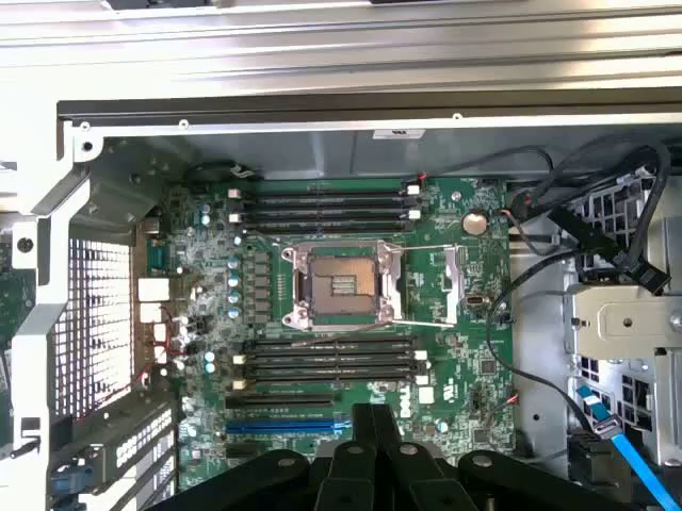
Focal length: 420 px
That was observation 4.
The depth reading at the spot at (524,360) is 14.5 in.
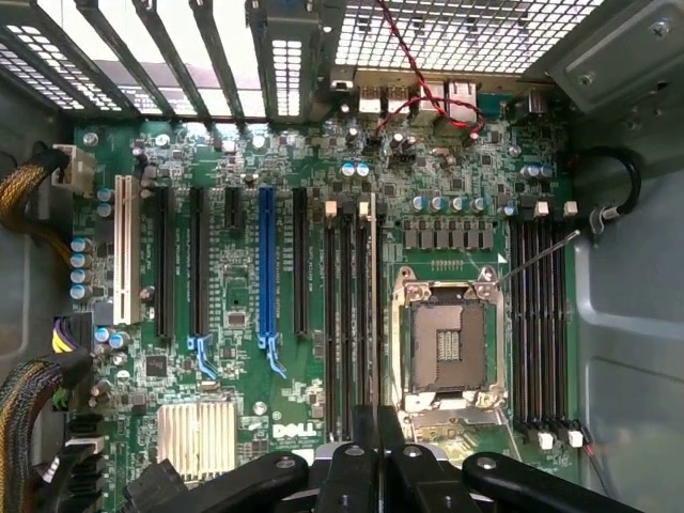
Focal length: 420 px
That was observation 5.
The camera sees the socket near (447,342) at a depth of 10.8 in.
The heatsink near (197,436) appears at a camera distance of 9.8 in.
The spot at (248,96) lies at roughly 9.1 in from the camera.
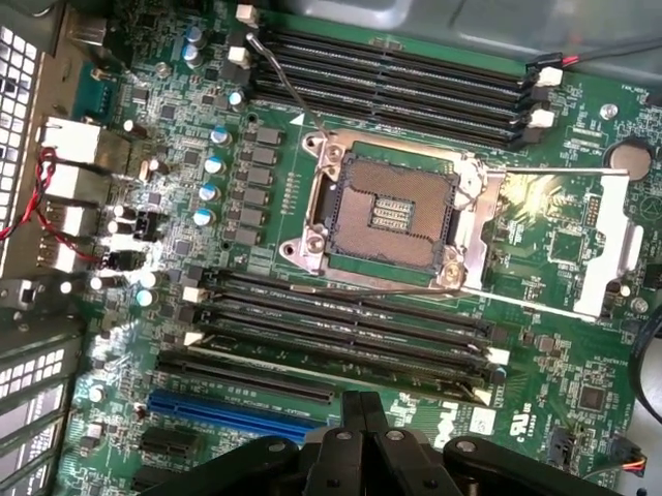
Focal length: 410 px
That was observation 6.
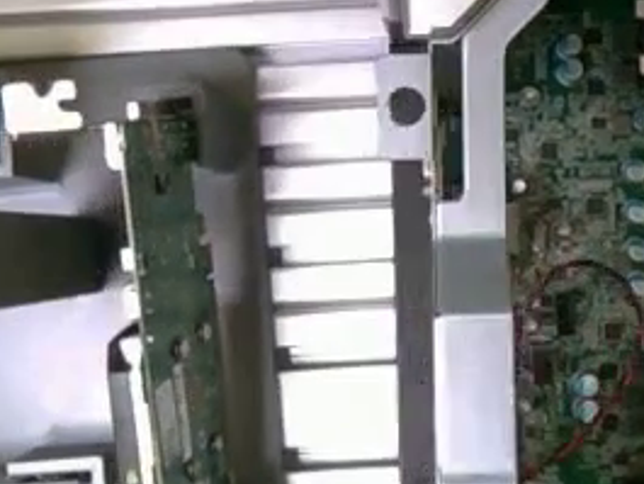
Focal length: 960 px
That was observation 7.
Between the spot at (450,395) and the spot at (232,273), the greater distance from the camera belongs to the spot at (232,273).
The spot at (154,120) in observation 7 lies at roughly 12.2 in from the camera.
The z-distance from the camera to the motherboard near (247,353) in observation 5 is 10.2 in.
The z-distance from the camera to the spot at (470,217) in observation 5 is 11.0 in.
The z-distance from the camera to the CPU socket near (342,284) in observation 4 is 14.0 in.
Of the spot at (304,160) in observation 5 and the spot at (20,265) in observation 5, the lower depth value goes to the spot at (20,265) in observation 5.
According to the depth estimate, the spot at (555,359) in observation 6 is 8.2 in from the camera.
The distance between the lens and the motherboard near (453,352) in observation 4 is 14.0 in.
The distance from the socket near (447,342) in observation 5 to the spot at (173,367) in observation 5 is 6.8 in.
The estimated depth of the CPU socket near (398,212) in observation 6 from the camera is 8.2 in.
